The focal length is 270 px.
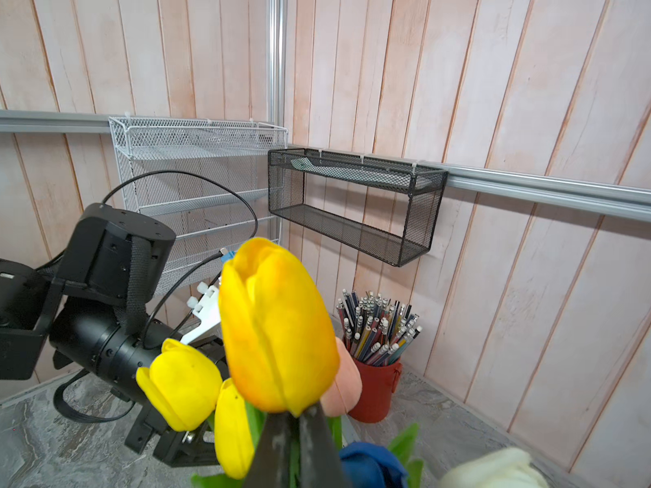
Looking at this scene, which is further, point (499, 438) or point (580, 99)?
point (499, 438)

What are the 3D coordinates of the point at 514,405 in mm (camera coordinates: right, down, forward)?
(314, 254, 501)

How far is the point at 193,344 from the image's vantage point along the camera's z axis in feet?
0.71

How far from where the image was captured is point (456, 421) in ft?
1.62

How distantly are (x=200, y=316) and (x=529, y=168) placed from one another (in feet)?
1.56

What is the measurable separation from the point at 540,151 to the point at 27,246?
848 mm

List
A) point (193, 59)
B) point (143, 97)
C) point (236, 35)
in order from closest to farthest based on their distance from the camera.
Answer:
point (143, 97) → point (193, 59) → point (236, 35)

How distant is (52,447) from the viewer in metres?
0.37

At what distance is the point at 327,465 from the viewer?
59 millimetres

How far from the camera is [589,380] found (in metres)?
0.43

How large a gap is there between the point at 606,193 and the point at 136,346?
521 millimetres

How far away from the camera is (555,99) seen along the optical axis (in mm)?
390

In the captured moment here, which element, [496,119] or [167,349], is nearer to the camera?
[167,349]

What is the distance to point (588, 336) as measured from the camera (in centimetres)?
42.3

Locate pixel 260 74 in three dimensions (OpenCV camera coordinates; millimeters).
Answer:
(-171, -409, 685)

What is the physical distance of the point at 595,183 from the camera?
1.242 feet

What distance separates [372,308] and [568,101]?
0.36 meters

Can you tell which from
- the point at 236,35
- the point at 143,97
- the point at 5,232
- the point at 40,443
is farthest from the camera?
the point at 236,35

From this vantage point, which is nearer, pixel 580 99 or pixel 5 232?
pixel 580 99

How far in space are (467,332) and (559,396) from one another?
0.14 meters

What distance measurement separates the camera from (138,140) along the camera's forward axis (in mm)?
442

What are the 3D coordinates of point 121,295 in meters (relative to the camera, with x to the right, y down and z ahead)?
(-0.165, 0.038, 0.203)

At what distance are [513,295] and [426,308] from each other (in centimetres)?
15.2
